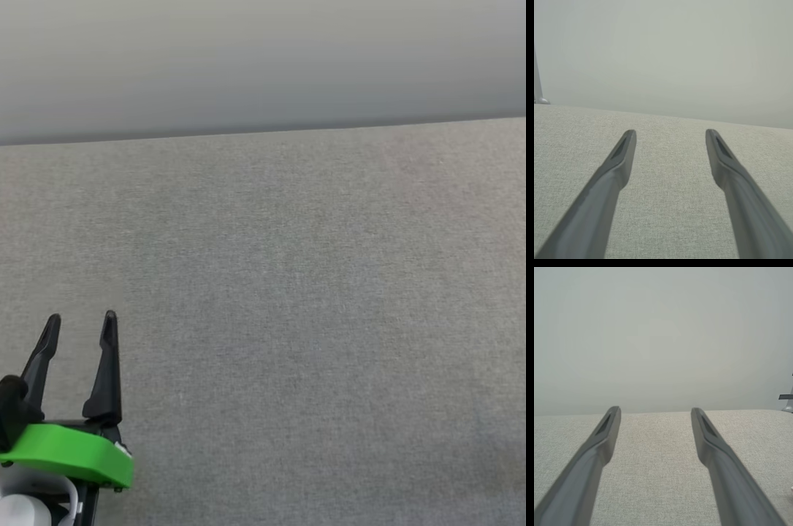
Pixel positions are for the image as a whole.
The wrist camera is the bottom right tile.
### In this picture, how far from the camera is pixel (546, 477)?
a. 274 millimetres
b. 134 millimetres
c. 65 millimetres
a

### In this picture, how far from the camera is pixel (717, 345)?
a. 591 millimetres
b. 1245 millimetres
a

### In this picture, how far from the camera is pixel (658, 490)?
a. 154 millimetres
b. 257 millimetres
b

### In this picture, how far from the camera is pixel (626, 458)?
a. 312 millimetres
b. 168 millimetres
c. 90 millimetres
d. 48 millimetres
a

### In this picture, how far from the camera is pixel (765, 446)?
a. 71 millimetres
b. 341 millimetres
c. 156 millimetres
b

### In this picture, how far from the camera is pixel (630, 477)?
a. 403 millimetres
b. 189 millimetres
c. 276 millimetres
c

